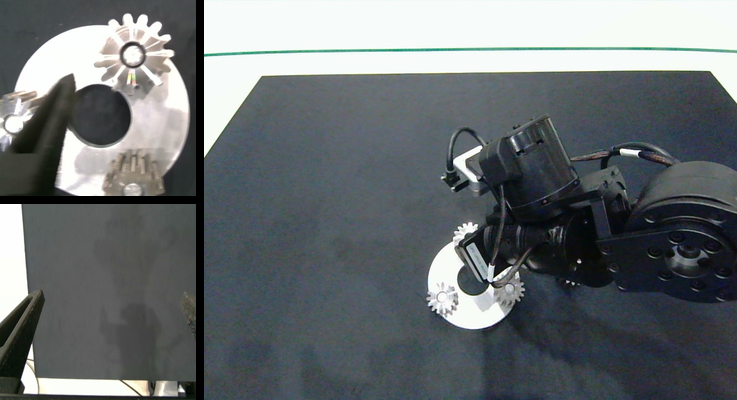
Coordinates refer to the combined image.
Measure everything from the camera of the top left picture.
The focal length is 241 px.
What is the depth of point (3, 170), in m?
0.071
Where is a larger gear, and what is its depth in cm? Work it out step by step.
Location: (133, 192)
Opposite edges: (103, 183), (163, 183)
Span in pixels = 163 − 103 = 60 px
Real span ≈ 3.9 cm
Depth = focal length × real span ÷ span in pixels = 241 × 3.9 ÷ 60 = 15.7 cm
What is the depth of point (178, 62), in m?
0.182
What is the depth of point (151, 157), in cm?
18.5
